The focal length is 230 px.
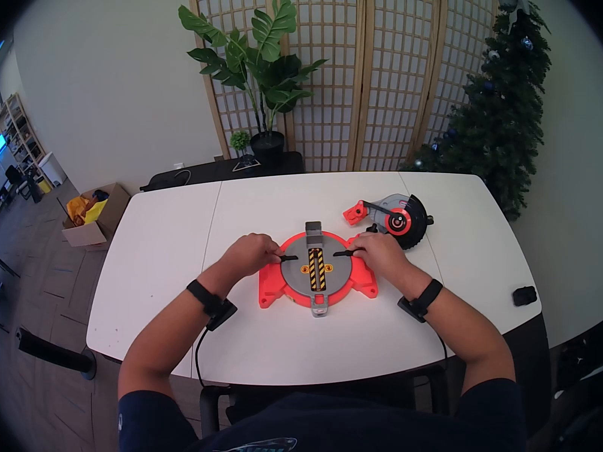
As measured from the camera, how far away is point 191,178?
121.6 centimetres

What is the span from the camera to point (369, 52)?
2.872 feet

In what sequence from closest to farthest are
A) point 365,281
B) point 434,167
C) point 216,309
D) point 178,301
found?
point 178,301
point 216,309
point 365,281
point 434,167

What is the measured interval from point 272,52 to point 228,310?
936mm

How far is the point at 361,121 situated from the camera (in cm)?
118.8

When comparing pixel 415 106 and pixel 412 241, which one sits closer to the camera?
pixel 412 241

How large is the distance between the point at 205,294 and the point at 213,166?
3.658ft

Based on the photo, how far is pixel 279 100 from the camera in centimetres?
93.3

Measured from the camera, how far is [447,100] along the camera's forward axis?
3.436ft

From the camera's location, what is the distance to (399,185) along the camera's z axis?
68.9 centimetres

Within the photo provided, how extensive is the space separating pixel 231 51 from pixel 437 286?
1.129m

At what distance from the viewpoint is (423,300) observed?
345 millimetres

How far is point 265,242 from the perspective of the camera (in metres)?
0.432

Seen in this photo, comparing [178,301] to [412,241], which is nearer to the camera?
[178,301]

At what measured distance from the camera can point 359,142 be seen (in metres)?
1.295

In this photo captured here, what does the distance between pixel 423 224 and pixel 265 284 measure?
38.2cm

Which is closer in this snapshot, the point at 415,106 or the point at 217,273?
the point at 217,273

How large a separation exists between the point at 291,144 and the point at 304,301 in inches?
42.21

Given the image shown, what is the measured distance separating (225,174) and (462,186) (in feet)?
3.746

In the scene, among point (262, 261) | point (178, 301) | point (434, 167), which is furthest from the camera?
point (434, 167)

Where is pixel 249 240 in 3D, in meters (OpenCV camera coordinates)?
(-0.097, 0.026, 0.422)

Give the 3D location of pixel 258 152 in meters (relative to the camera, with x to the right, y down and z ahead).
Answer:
(-0.227, -0.389, 1.170)

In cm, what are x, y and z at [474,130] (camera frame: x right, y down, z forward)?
(73.5, -41.1, 71.5)
